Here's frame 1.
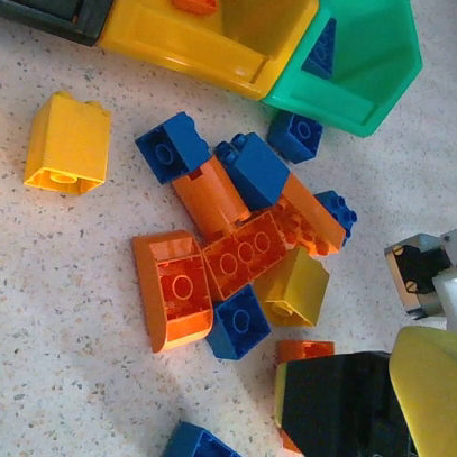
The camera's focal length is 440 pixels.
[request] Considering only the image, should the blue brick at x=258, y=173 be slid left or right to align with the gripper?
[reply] left
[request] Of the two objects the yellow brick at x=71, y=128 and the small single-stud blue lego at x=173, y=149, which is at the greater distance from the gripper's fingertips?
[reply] small single-stud blue lego
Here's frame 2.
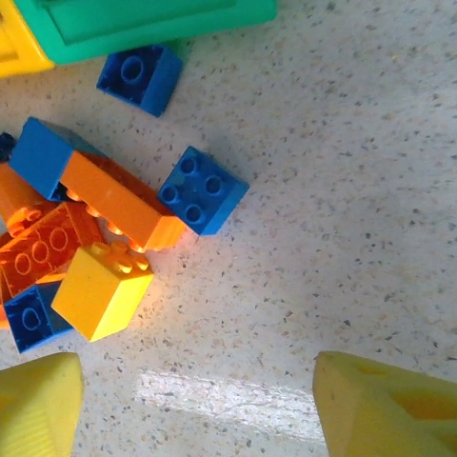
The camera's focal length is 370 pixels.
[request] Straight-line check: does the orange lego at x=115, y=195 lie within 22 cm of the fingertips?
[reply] yes
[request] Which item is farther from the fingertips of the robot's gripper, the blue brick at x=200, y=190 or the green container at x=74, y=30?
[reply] green container
